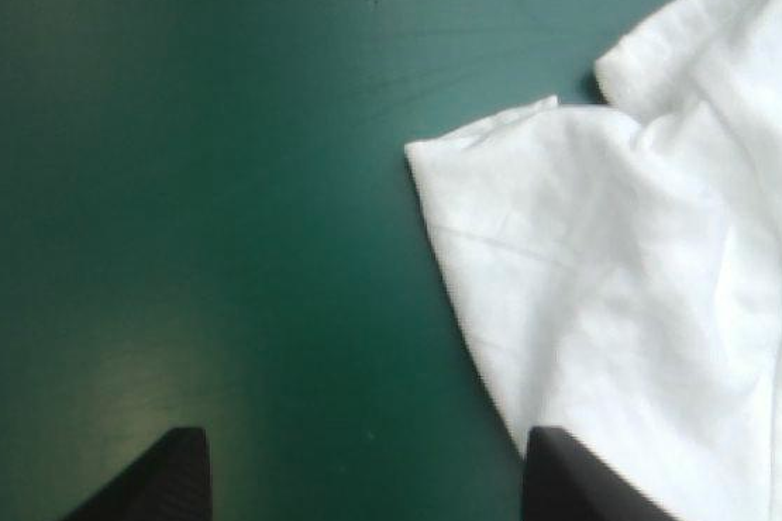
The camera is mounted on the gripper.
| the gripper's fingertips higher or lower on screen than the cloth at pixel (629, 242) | Lower |
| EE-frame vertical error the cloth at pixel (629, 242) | Up 0.014 meters |
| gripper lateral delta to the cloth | Right 0.076 meters |
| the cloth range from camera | 0.203 meters |
